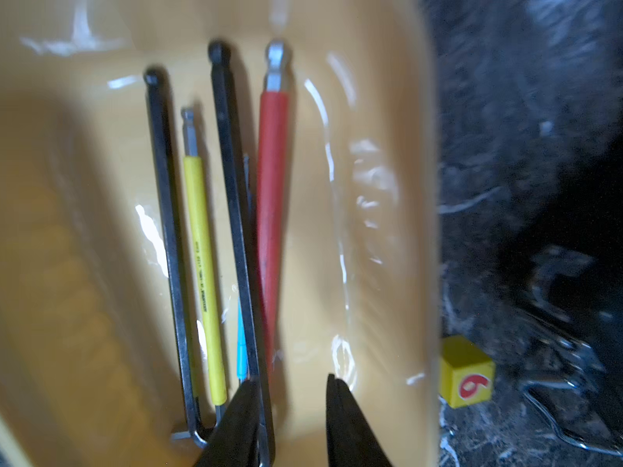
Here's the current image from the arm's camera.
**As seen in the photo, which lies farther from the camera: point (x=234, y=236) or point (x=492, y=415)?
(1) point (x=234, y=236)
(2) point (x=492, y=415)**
2

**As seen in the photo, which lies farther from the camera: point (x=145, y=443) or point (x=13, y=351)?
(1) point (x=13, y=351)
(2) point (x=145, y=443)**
2

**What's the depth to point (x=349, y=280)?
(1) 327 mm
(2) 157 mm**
2

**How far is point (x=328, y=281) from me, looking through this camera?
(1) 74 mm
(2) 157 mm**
2

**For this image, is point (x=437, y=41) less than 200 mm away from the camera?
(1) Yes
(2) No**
1

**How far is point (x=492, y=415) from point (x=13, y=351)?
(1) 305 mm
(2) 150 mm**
1

